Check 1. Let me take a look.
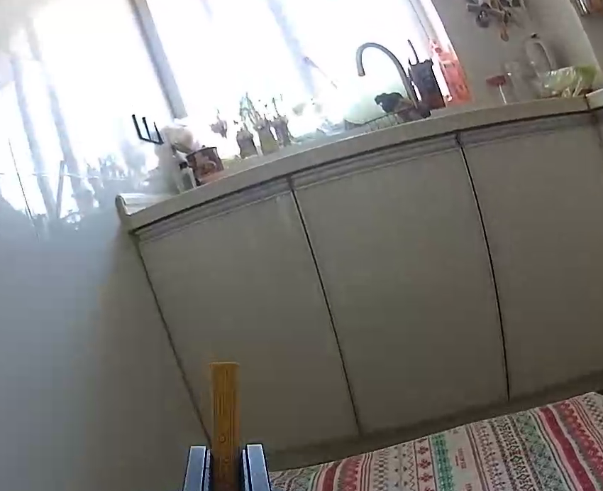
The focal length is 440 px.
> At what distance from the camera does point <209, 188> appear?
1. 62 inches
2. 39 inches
2
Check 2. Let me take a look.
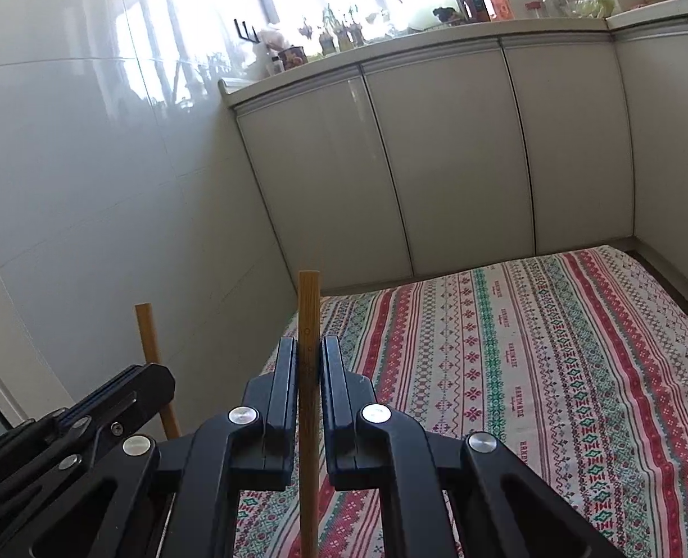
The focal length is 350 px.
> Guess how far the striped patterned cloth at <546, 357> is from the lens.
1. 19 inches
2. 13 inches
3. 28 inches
2
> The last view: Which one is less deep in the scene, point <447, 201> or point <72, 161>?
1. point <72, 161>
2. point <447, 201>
1
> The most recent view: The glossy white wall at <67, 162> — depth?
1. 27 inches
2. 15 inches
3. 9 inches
2
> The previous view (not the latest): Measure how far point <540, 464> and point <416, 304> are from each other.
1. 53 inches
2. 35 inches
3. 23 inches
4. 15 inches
3
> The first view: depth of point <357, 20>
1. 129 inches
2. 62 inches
2
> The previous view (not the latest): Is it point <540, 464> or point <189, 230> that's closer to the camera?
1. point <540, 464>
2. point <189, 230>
1
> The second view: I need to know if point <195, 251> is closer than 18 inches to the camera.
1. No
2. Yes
1
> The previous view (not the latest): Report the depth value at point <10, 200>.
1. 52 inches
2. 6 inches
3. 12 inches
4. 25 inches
4
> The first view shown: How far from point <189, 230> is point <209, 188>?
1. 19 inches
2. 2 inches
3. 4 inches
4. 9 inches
3
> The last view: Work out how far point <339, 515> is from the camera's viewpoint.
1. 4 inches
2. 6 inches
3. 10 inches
3
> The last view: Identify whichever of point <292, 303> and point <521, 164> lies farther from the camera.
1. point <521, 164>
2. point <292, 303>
2
